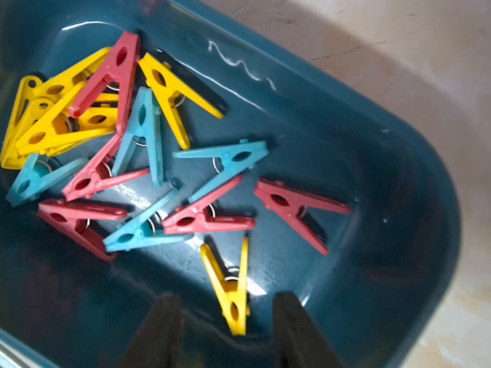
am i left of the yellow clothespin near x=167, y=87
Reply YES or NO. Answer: NO
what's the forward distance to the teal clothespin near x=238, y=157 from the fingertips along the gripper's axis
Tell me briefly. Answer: Around 0.092 m to go.
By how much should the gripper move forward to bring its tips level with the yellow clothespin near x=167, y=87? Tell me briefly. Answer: 0.104 m from the fingertips.
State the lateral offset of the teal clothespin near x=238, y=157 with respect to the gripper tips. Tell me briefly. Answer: Best guess: 0.009 m right.
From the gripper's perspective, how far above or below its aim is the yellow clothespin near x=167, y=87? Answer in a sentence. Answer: The yellow clothespin near x=167, y=87 is 0.047 m up.
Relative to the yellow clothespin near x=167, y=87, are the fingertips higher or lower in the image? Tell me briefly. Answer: In the image, the fingertips appear lower than the yellow clothespin near x=167, y=87.
